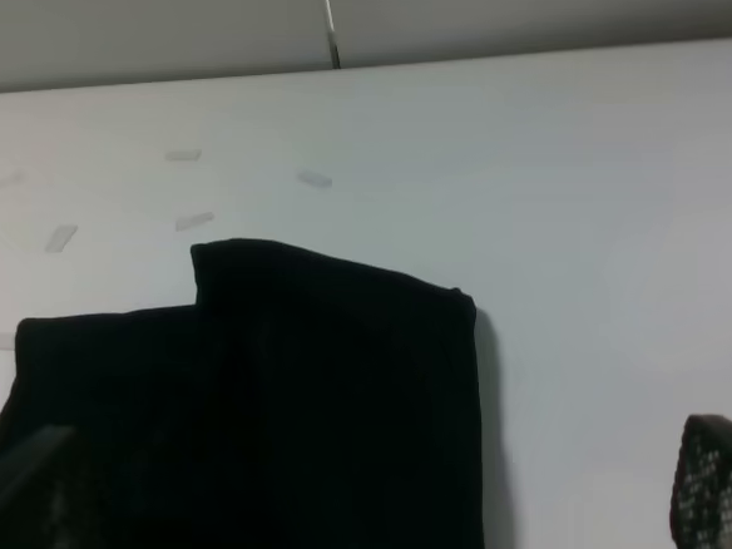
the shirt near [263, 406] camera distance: 45.3 centimetres.
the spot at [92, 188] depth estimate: 67.2 centimetres.
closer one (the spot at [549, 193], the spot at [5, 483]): The spot at [5, 483].
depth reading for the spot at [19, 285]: 60.0 centimetres.
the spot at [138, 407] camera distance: 46.8 centimetres.
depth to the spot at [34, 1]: 73.4 centimetres.
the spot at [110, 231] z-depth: 63.1 centimetres.
